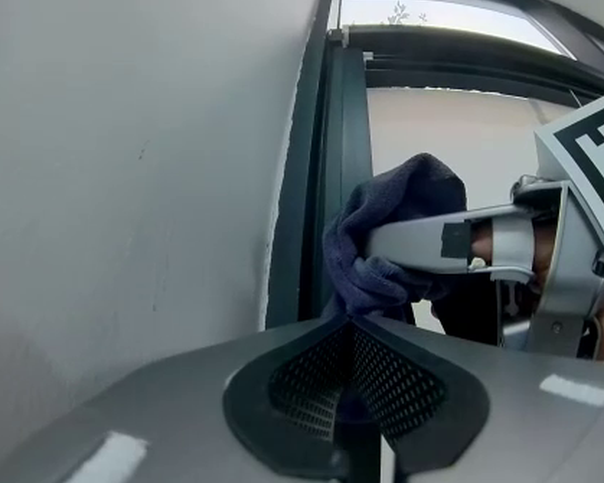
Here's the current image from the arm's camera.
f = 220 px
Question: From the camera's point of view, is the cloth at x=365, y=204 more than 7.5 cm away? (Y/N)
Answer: Y

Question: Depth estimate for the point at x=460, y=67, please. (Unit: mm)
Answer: 235 mm

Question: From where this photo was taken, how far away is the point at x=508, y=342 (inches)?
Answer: 3.1 in

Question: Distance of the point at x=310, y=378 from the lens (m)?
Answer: 0.082 m

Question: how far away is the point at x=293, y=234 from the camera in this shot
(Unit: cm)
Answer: 20.1 cm

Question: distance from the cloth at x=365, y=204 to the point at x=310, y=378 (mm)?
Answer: 102 mm

